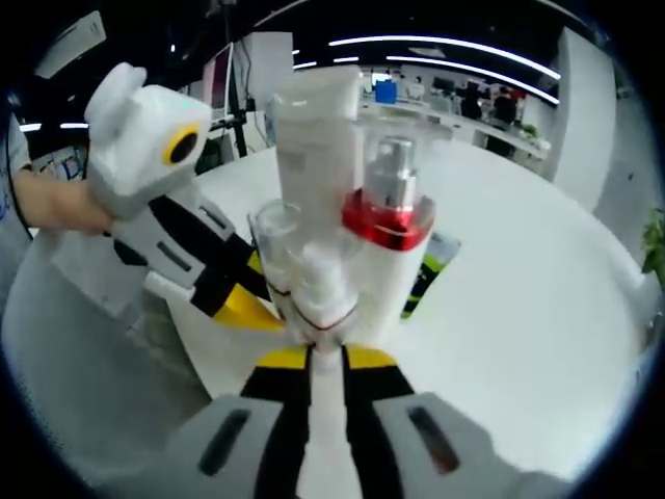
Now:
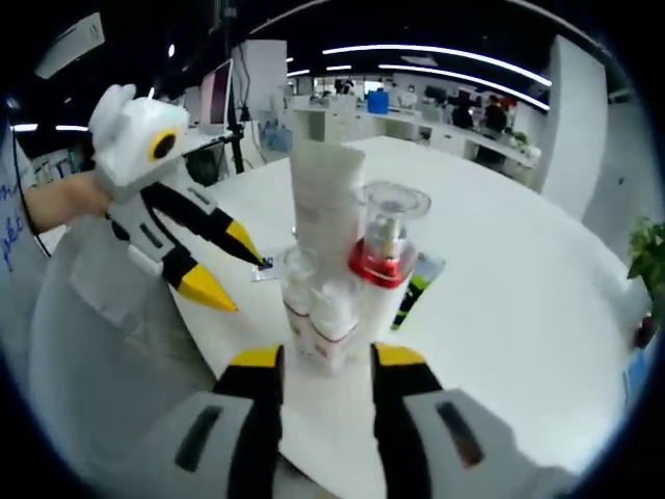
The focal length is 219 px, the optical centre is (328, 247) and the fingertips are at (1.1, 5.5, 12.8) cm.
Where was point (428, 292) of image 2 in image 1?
[443, 275]
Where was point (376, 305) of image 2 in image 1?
[383, 277]
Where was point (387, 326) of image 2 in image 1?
[398, 310]
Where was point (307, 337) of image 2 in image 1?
[292, 323]
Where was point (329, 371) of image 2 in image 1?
[322, 366]
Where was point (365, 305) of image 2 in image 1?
[366, 278]
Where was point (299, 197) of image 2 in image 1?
[283, 141]
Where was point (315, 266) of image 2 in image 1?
[296, 221]
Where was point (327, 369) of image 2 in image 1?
[322, 365]
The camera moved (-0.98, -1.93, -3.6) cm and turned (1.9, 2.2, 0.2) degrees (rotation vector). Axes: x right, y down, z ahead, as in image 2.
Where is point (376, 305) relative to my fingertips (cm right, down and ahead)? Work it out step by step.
Match in image 1: (383, 277)
Lens distortion: small
With the camera's turn undone = (383, 277) rotated by (-1.9, -2.2, -0.2) degrees = (375, 284)
Disparity in y = 284 − 305 = -21 px
Pixels from centre = 284 − 247 = 37 px
Depth = (focal length × move down − pixels from centre × move ahead) / disparity = (219 × (-1.93) − 37 × (-3.6)) / (-21) = (-422.67 − (-133.2)) / (-21) = -289.47 / (-21) = 13.8 cm
Right of the camera ≈ 3.2 cm
Down from the camera ≈ 3.8 cm
Offset = (right, down, depth) − fingertips = (3.2, 3.8, 13.8) − (1.1, 5.5, 12.8) = (2.1, -1.7, 1.0) cm
Would closing now pinch that exact spot? maybe
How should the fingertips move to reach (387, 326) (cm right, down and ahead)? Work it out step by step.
Match in image 1: (398, 310)
Lens distortion: small
With the camera's turn undone = (398, 310) rotated by (-1.9, -2.2, -0.2) degrees = (390, 317)
Disparity in y = 317 − 326 = -9 px, too small to triangulate
Depth ≈ 16.5 cm
Right of the camera ≈ 4.8 cm
Down from the camera ≈ 6.4 cm
Offset = (right, down, depth) − fingertips = (4.8, 6.4, 16.5) − (1.1, 5.5, 12.8) = (3.7, 0.9, 3.7) cm
Would closing now pinch that exact spot? no
